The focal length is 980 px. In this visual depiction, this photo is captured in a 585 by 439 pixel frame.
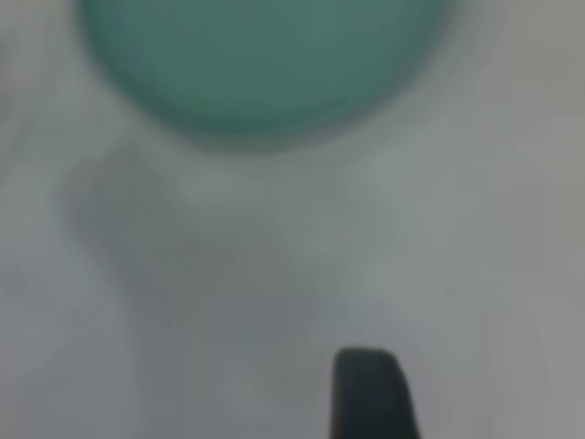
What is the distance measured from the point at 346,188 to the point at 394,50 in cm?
7.1

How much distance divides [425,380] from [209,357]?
0.308ft

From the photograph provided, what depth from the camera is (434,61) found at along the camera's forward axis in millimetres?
468

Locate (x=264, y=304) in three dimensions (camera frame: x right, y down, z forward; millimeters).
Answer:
(-13, 38, 441)

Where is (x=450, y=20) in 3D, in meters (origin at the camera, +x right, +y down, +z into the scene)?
(0.075, -0.095, 0.473)

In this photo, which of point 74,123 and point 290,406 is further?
point 74,123

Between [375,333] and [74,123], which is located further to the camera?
[74,123]

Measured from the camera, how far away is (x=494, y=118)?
1.481ft

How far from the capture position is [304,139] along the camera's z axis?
1.527 feet

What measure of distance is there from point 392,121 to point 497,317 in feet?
0.339

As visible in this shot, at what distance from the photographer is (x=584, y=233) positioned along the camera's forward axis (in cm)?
42.4

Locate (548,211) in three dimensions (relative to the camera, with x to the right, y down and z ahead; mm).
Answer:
(108, -4, 431)

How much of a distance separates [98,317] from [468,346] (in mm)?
168

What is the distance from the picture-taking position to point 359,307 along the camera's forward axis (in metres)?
0.432

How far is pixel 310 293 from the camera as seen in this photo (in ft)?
1.438

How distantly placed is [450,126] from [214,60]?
12.1 cm

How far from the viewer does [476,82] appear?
46.0cm

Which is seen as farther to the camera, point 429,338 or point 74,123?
point 74,123

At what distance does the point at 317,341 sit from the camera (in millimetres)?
430

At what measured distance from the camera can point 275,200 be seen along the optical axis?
0.459 m

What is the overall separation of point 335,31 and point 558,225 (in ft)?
0.457
